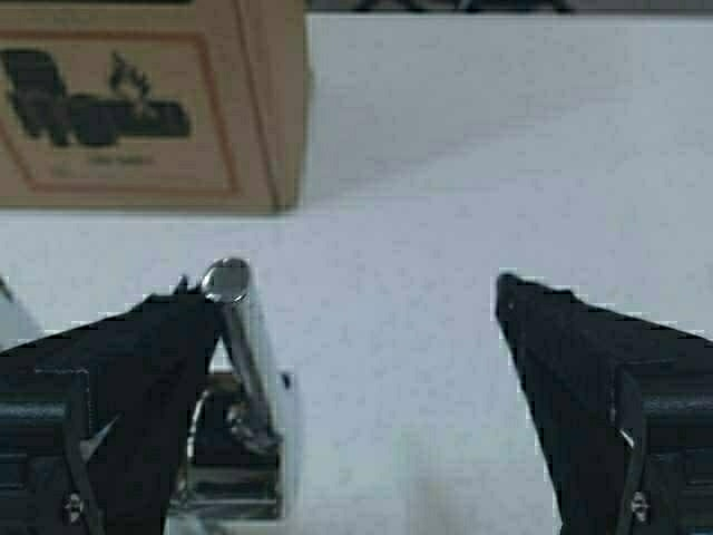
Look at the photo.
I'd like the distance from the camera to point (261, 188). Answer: approximately 420 mm
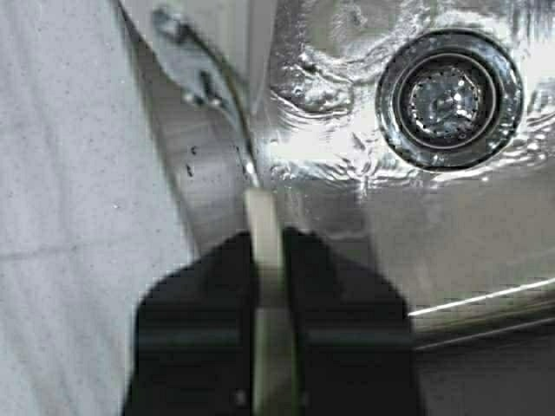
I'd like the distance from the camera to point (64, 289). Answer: approximately 332 mm
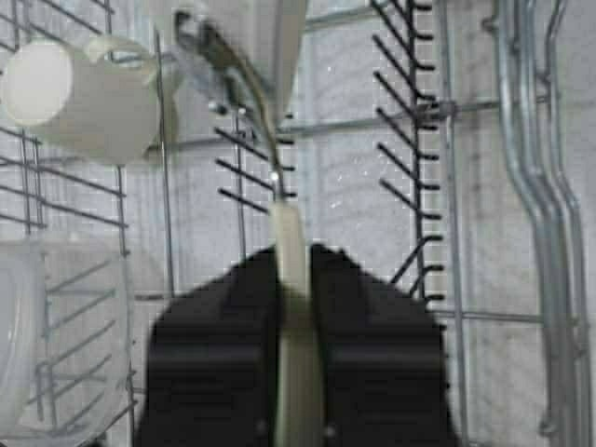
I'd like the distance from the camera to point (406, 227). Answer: approximately 381 mm
